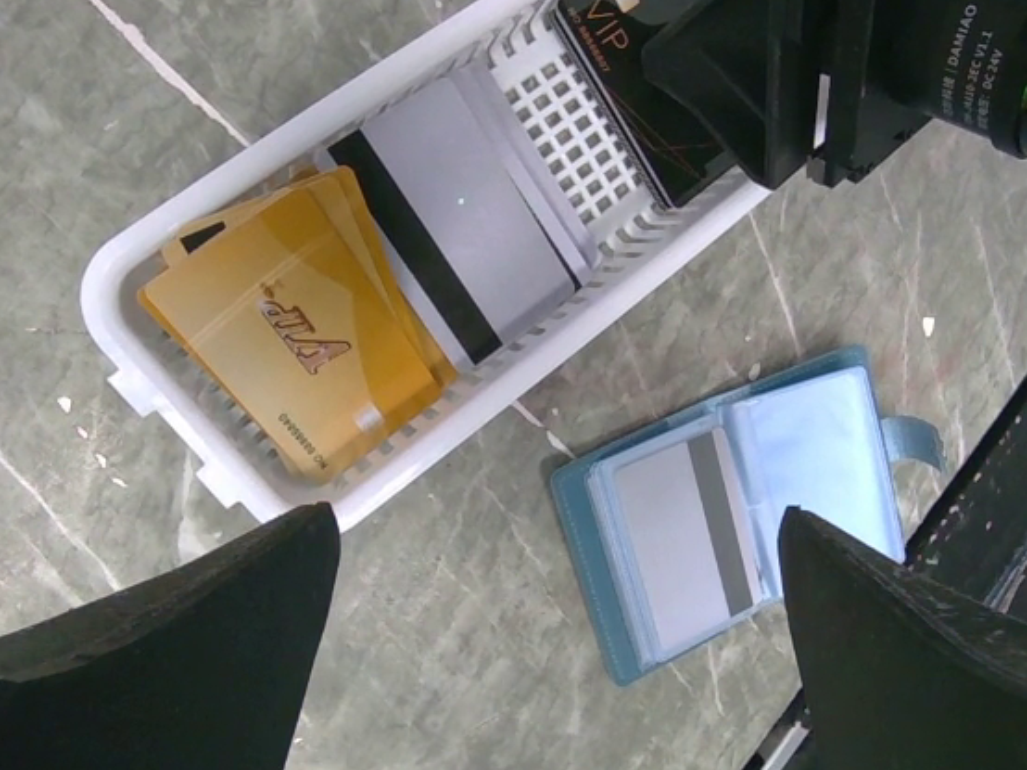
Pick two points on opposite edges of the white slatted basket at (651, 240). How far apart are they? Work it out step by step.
Real size ≈ 10.8 cm
Edges: (300, 113), (522, 394)
Apparent size = √((522 − 300)² + (394 − 113)²) = 358 px
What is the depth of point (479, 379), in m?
0.28
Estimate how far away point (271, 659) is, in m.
0.12
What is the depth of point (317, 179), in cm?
24.0
